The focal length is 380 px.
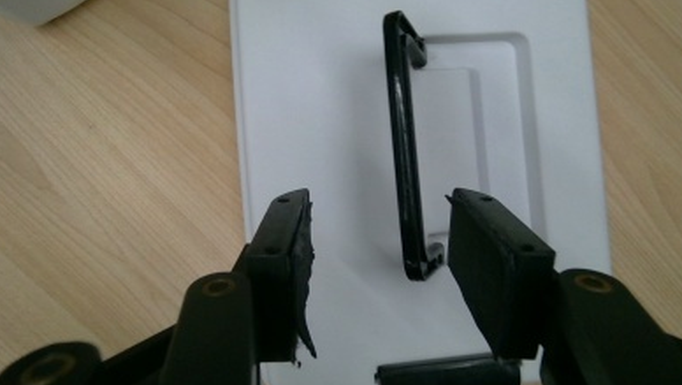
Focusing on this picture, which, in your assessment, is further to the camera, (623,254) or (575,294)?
(623,254)

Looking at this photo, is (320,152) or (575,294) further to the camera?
(320,152)

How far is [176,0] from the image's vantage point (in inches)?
7.83

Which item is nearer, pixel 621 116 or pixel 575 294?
pixel 575 294

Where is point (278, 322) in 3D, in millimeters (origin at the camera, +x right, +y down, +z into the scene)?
(-12, 25, 74)

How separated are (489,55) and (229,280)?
0.618 ft

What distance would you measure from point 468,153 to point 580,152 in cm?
5.9

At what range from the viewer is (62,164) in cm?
19.6

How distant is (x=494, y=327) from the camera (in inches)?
3.03

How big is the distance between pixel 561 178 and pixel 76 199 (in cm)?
25.0

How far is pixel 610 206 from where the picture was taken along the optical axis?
0.683 feet

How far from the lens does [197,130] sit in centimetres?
19.9

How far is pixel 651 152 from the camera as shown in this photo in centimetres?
20.9

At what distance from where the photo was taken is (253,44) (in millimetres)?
192

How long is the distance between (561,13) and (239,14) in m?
0.168

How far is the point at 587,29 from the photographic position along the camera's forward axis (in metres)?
0.200

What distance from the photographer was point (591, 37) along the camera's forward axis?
8.19 inches

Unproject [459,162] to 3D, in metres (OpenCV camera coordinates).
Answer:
(0.063, -0.016, 0.200)

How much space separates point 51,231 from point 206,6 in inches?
5.51

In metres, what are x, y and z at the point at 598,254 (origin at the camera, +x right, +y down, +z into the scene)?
(0.136, 0.032, 0.197)

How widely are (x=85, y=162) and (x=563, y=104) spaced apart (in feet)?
0.820
